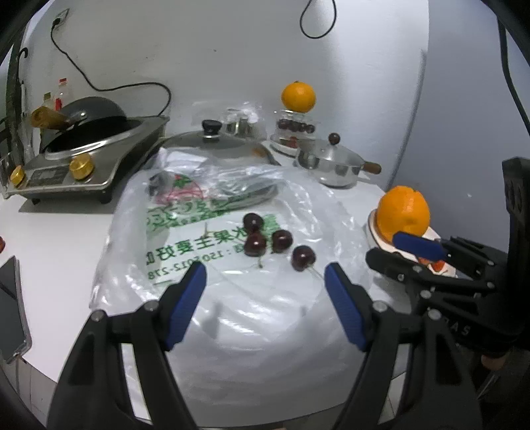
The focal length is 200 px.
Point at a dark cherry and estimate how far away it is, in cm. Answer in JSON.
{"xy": [302, 257], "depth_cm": 22.2}
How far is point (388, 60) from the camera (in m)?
0.51
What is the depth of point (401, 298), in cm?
20.5
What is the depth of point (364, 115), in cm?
65.4
